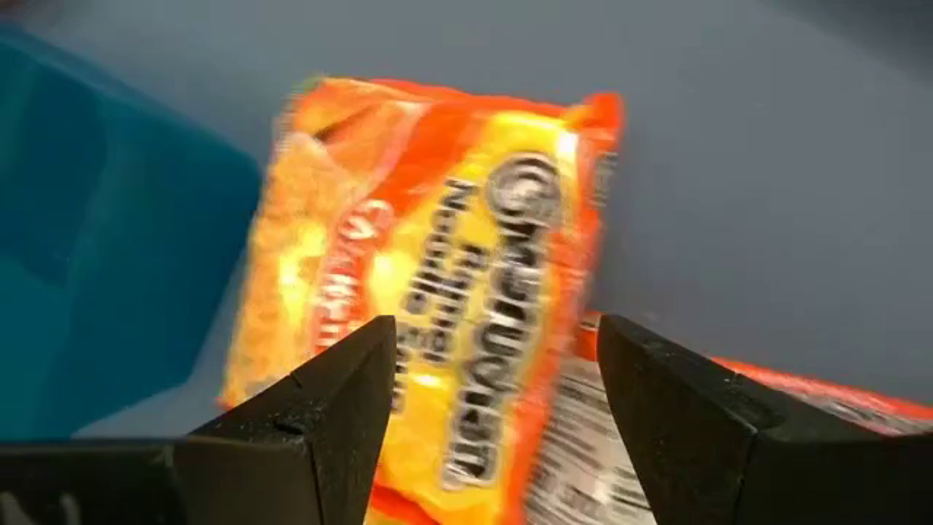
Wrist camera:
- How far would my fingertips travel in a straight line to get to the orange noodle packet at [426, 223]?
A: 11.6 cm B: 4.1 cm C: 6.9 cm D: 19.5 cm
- B
